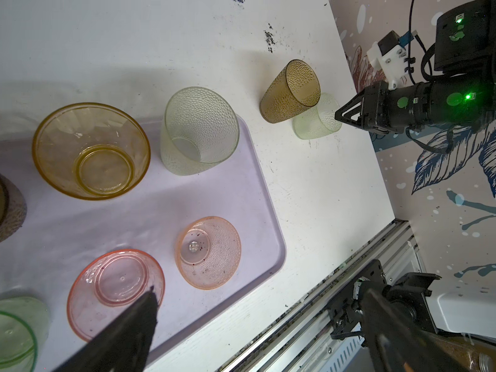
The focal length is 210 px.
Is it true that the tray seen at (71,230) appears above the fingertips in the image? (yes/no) yes
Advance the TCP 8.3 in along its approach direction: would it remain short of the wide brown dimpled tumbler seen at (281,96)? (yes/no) yes
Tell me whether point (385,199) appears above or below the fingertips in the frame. above
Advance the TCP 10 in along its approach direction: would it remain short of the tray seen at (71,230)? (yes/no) no
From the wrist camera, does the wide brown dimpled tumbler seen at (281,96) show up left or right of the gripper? right
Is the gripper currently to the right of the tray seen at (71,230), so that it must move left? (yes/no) yes
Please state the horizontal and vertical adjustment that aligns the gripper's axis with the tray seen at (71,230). 8.2 in to the left, then 2.5 in down
